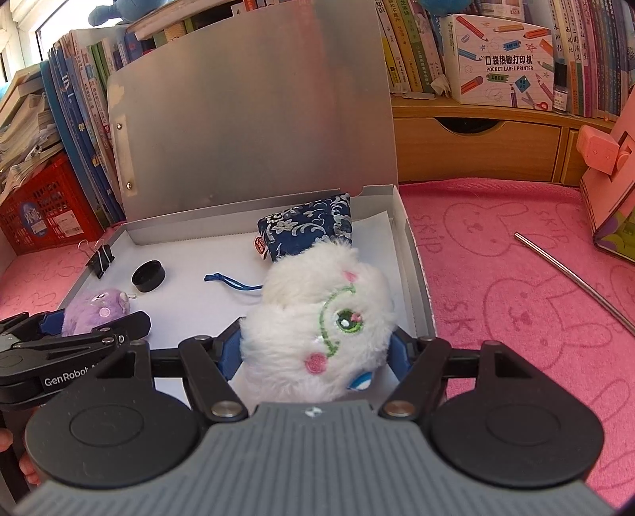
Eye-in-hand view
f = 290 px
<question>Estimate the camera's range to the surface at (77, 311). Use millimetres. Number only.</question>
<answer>170</answer>
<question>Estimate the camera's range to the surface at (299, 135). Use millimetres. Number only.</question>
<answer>250</answer>
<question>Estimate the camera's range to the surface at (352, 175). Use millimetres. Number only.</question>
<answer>252</answer>
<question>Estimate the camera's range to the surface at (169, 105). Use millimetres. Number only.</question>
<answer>253</answer>
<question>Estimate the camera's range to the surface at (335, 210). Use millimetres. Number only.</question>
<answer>215</answer>
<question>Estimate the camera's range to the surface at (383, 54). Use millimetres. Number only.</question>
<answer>202</answer>
